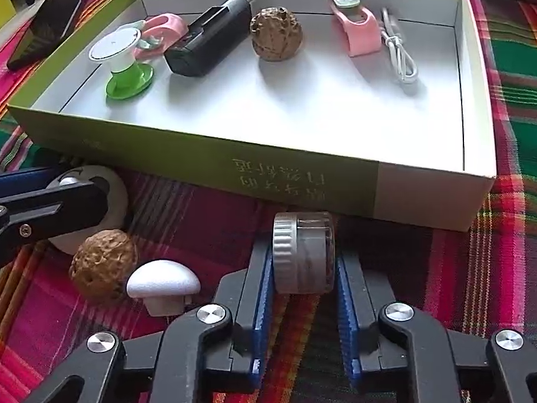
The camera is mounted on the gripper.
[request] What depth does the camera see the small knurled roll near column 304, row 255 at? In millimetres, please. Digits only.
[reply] 103
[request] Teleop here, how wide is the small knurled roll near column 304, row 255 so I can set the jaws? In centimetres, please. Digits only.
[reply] 1.9
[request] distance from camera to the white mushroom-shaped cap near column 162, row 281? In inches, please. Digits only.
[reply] 4.1
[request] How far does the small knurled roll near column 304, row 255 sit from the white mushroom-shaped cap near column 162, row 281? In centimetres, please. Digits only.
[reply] 4.6
